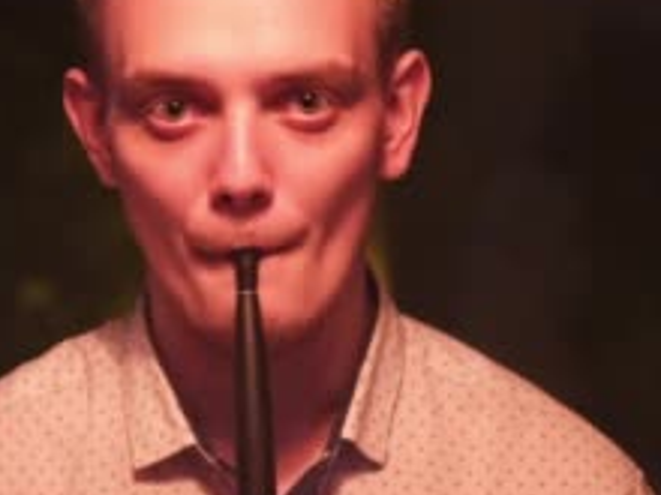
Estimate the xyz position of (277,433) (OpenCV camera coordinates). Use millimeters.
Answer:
(-48, 169, 1824)

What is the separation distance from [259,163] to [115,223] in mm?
953

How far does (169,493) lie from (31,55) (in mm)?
973

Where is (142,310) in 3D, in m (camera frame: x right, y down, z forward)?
(-0.18, 0.06, 1.89)

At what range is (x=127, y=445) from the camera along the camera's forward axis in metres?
1.84

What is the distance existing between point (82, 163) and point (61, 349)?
74 centimetres

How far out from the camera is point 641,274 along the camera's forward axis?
2618 mm

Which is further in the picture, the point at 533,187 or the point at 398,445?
the point at 533,187

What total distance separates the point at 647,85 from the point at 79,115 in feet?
3.26

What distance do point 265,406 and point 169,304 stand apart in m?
0.42

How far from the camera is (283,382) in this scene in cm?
182

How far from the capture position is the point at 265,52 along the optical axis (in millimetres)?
1708

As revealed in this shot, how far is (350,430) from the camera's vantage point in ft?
5.96

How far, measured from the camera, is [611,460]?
6.08 feet

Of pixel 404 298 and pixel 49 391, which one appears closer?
pixel 49 391

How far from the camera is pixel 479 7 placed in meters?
2.62

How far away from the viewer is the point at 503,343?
2614 millimetres

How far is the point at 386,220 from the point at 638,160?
33 centimetres

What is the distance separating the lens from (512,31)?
2.62 meters

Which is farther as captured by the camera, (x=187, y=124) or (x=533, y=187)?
(x=533, y=187)

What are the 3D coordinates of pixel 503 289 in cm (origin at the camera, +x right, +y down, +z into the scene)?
(22, 5, 261)
